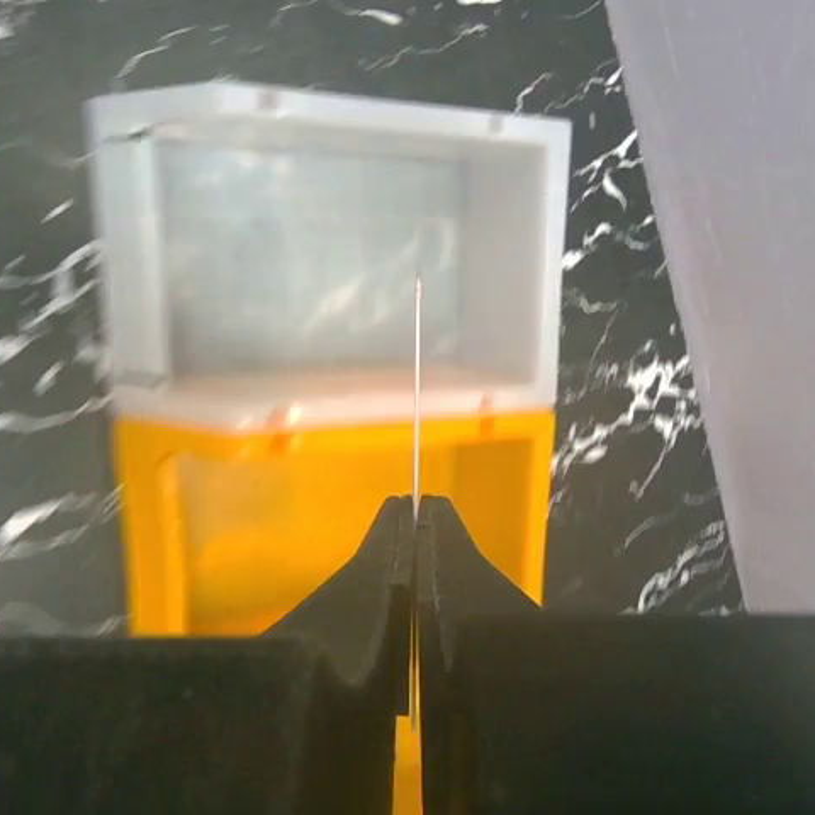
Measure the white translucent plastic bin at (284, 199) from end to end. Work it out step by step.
True size ≈ 19.1 cm
Edges: (104, 256), (561, 256)
Size in pixels = 561 − 104 = 457 px
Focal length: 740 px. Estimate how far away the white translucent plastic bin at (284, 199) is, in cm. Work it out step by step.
Depth = focal length × true size / size in pixels = 740 × 19.1 / 457 = 30.9 cm
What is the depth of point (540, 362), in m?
0.32
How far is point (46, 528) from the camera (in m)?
0.32
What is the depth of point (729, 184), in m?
0.38
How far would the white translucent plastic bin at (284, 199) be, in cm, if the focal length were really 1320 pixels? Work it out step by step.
Depth = focal length × true size / size in pixels = 1320 × 19.1 / 457 = 55.2 cm
